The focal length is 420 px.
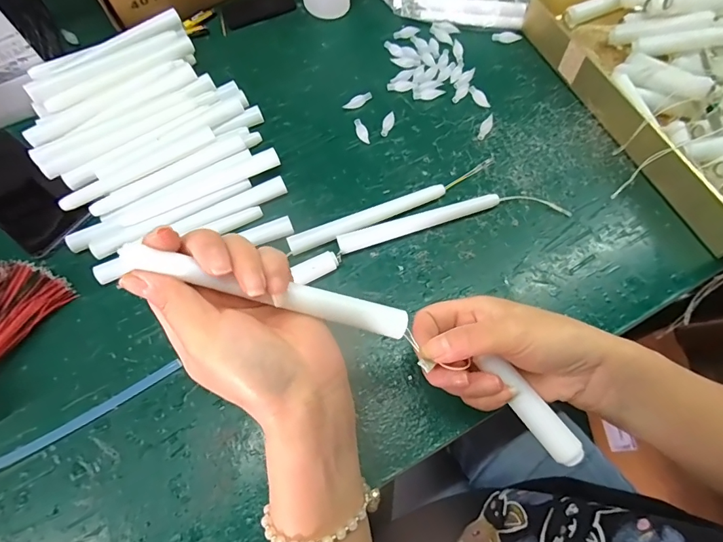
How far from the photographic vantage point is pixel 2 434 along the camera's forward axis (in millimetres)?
332

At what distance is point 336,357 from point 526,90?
372 mm

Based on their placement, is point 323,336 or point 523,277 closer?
point 323,336

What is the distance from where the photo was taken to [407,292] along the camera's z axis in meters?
0.36

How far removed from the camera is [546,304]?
357 millimetres

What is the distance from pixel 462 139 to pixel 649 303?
0.22m

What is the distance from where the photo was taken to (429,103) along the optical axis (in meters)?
0.44

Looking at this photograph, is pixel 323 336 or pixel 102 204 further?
pixel 102 204

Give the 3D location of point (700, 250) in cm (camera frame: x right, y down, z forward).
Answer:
(29.8, -1.8, 37.3)

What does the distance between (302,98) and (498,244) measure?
0.843 ft

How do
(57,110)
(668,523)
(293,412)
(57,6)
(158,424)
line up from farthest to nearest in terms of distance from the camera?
(57,6) > (57,110) > (158,424) > (668,523) > (293,412)

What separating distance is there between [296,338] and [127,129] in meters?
0.32

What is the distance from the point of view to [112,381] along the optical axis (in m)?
0.35

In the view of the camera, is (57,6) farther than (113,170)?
Yes

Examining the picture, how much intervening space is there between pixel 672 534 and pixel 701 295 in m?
0.22

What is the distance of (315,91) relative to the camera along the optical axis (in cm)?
45.8

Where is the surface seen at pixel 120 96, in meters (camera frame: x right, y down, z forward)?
(-0.237, -0.171, 0.416)

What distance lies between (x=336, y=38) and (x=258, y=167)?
0.20 meters

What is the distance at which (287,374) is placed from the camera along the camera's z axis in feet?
0.66

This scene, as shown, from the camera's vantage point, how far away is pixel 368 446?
32.0 centimetres

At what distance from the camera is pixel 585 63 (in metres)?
0.41

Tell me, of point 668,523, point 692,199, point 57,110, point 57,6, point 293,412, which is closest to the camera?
point 293,412

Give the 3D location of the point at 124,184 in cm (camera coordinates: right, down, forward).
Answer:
(-22.1, -8.0, 39.6)
